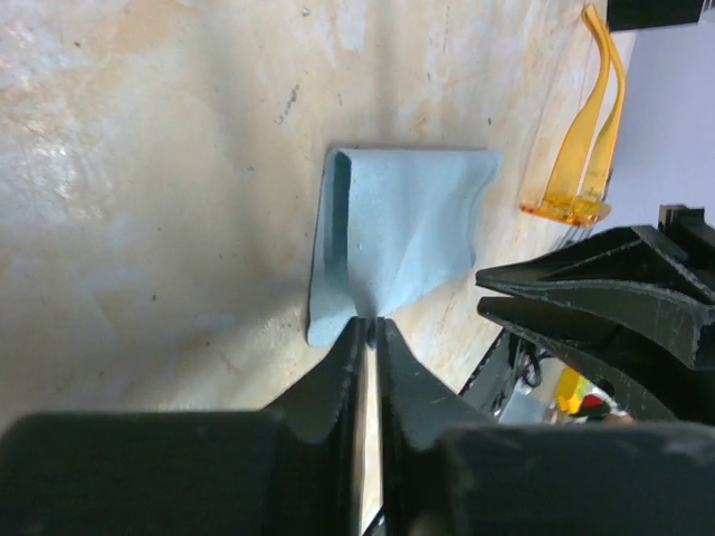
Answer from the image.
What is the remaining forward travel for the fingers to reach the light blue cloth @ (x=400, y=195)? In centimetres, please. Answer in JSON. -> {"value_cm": 5}
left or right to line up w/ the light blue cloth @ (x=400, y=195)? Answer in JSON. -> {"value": "right"}
